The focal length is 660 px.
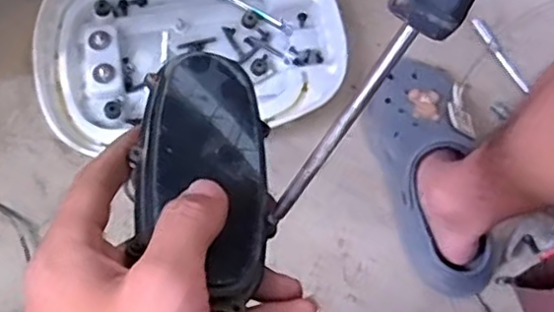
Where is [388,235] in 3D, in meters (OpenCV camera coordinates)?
(0.123, 0.088, 0.747)

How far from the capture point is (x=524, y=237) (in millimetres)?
744

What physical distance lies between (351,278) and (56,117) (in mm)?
373

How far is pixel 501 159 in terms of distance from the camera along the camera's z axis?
53.0cm

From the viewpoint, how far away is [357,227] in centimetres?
74.5

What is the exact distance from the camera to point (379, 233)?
2.451ft

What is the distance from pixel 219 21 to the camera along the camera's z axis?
0.81 meters

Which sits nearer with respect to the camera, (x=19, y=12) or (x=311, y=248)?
(x=311, y=248)

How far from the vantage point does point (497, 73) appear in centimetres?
82.2

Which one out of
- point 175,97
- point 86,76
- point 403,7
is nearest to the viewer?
point 403,7

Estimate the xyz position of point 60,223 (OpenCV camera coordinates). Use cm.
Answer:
(-7.8, 2.5, 23.3)

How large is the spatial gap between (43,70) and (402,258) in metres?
0.46

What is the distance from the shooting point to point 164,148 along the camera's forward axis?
0.884 ft

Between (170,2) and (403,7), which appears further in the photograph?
(170,2)

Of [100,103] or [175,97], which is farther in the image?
[100,103]

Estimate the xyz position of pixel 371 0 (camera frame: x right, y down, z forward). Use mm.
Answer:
(120, -200, 846)

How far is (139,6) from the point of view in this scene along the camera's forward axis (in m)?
0.80

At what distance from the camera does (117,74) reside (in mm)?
752

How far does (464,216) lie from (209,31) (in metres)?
0.37

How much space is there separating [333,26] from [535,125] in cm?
36.3

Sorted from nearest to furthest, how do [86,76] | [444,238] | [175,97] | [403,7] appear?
[403,7] < [175,97] < [444,238] < [86,76]

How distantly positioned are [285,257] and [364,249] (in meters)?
0.09
